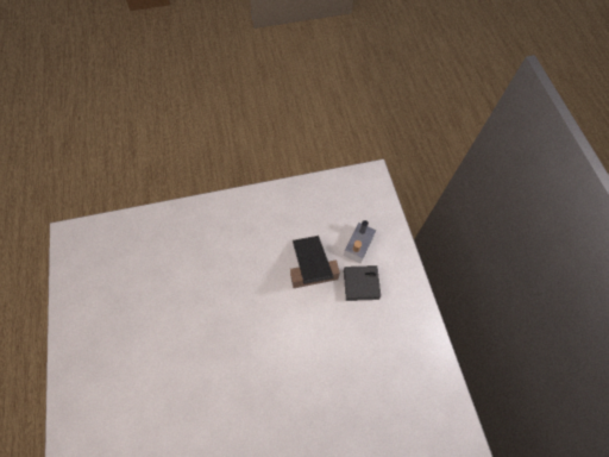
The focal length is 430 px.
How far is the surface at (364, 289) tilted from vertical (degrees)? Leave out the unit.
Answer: 90
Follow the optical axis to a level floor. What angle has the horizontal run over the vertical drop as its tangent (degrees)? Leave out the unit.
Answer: 25
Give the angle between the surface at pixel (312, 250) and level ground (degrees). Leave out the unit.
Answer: 32
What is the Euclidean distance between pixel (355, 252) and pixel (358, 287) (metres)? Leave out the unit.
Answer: 0.08
